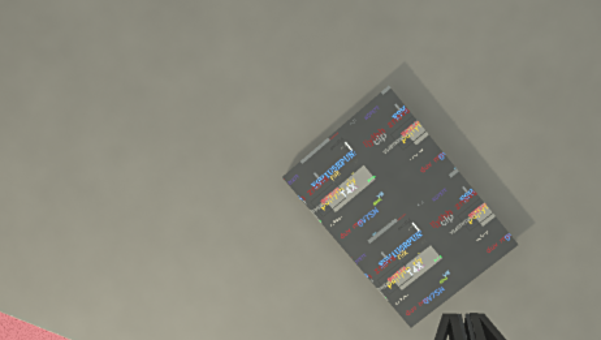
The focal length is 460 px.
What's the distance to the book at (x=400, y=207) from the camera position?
~38.6 cm
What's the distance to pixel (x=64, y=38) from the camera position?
~44.8 cm
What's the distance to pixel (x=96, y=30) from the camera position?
~44.1 cm
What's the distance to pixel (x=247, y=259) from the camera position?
~42.9 cm
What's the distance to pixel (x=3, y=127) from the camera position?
~46.7 cm
